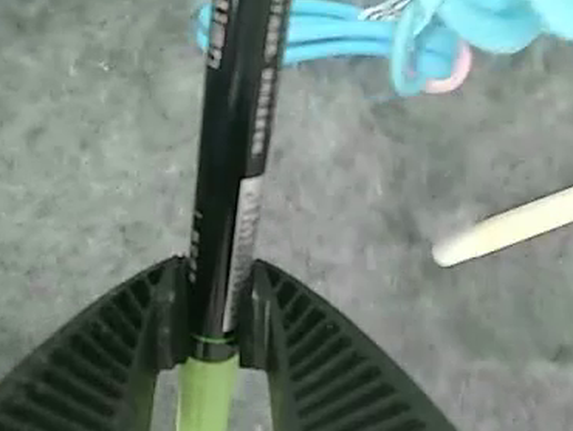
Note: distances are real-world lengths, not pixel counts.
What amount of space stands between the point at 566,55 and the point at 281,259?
5.07 inches

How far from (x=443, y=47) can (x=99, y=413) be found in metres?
0.194

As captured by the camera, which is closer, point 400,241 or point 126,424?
point 126,424

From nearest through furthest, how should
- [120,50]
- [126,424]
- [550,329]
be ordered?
[126,424] < [120,50] < [550,329]

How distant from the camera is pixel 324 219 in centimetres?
26.0

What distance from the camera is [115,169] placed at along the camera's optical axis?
0.805 ft

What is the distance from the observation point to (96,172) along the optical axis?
0.803 ft

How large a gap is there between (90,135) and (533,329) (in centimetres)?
18.5

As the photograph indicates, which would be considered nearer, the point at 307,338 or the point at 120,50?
the point at 307,338

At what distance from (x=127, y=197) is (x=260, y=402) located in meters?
0.093

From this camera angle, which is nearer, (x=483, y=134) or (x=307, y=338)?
(x=307, y=338)

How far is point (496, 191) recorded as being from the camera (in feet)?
0.872

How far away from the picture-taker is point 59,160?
242mm

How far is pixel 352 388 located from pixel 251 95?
4.5 cm

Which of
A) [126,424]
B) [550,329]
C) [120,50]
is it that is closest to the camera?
[126,424]

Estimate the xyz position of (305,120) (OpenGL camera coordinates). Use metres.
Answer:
(0.007, 0.034, -0.250)

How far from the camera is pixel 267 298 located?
12.3 cm

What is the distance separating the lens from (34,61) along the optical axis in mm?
233

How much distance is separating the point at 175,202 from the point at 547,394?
0.167m

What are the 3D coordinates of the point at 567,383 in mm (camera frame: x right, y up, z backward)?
(112, -67, -289)

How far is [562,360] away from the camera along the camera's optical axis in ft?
0.938

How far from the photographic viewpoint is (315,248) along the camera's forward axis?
0.262 meters

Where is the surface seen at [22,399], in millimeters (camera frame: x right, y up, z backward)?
(-34, -24, -91)
